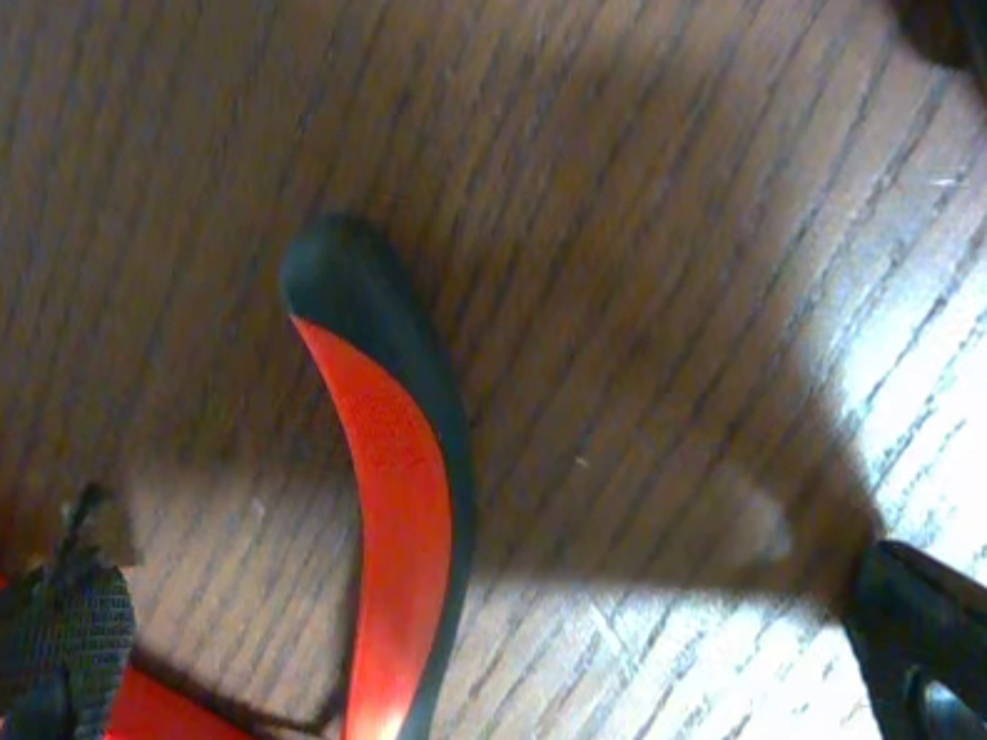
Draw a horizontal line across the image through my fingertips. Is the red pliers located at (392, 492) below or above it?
In the image, the red pliers located at (392, 492) is above the fingertips.
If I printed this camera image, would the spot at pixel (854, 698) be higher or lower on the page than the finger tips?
In the camera image, the spot at pixel (854, 698) appears lower than the finger tips.
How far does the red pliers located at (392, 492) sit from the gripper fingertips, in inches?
The red pliers located at (392, 492) is 0.8 in away.
